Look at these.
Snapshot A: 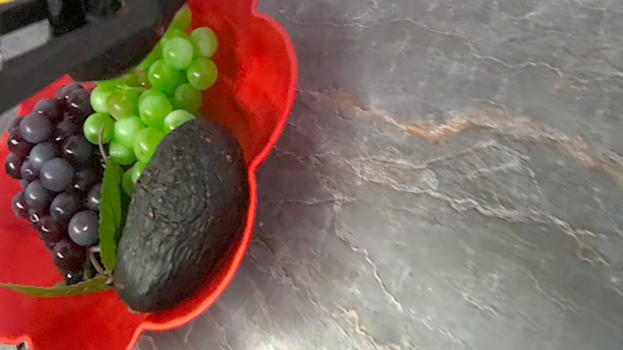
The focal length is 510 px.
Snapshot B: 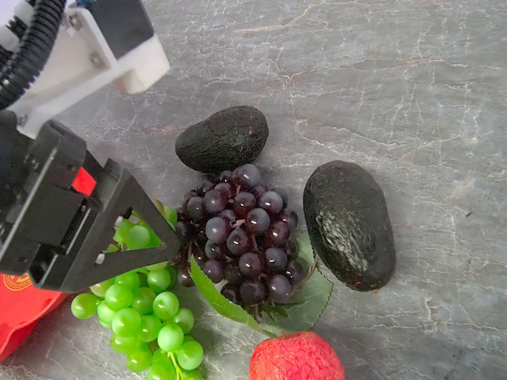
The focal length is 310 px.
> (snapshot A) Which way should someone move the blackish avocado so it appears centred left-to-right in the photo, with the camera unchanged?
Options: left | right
right
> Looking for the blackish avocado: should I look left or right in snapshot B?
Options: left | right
right
